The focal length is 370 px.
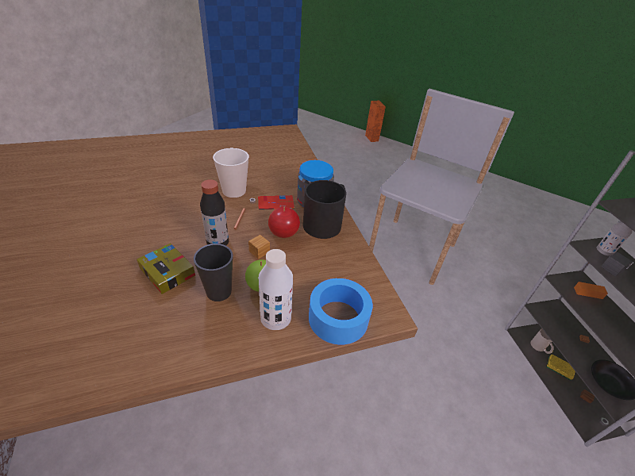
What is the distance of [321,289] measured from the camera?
0.650 meters

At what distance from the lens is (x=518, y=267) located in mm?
2174

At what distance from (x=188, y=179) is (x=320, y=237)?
39.5 cm

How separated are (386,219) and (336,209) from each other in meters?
1.702

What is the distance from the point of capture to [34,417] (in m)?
0.507

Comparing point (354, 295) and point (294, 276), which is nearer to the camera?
point (354, 295)

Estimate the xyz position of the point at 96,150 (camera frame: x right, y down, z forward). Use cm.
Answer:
(-61.5, -24.4, 103.0)

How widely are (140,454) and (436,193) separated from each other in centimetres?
167.7

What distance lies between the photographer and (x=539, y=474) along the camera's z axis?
1357 millimetres

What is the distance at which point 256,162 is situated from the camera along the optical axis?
1.045 meters

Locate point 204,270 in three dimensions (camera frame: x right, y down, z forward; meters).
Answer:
(-0.185, 0.053, 0.606)

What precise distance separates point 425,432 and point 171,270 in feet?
4.063

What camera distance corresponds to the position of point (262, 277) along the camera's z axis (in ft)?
1.877

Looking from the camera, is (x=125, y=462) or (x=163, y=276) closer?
(x=163, y=276)

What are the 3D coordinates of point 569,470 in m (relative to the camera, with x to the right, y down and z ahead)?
(0.936, 0.866, 1.375)

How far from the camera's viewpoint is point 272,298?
1.907 feet

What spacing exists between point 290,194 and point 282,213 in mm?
171

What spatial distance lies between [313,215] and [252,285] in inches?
8.25

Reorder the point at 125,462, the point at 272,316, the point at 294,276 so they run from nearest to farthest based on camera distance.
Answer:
the point at 272,316, the point at 294,276, the point at 125,462

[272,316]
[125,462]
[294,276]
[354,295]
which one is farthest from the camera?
[125,462]

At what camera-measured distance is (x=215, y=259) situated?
2.196ft

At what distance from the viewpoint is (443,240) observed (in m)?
2.307
